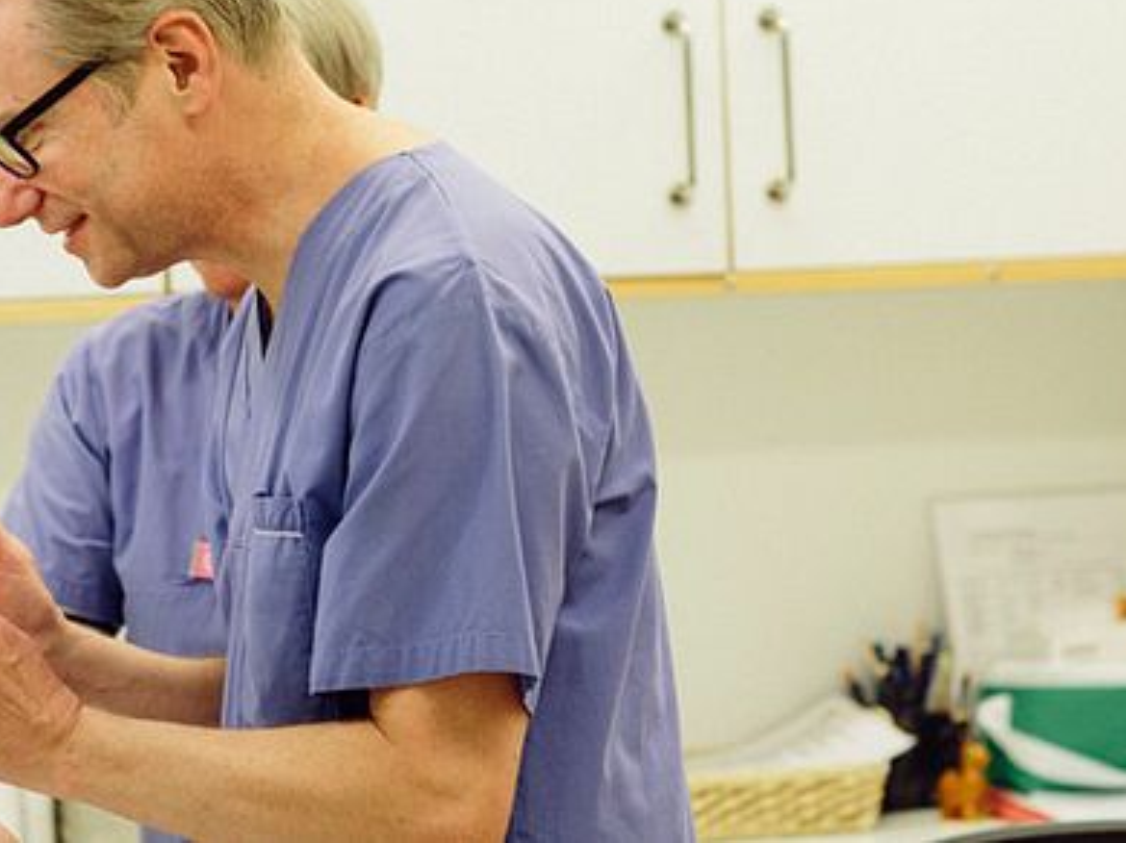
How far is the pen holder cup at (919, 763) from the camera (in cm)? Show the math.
Edge pixels: (945, 713), (894, 812)
Physical span ≈ 13.5 cm
Span in pixels = √((945 − 894)² + (812 − 713)²) = 111 px
Focal length ≈ 2700 px
Distance from the camera = focal length × physical span ÷ span in pixels = 2700 × 13.5 ÷ 111 = 328.4 cm
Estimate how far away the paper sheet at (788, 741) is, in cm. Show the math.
Edge pixels: (691, 756), (912, 743)
Physical span ≈ 26.5 cm
Span in pixels = √((912 − 691)² + (756 − 743)²) = 221 px
Distance from the camera = focal length × physical span ÷ span in pixels = 2700 × 26.5 ÷ 221 = 323.8 cm
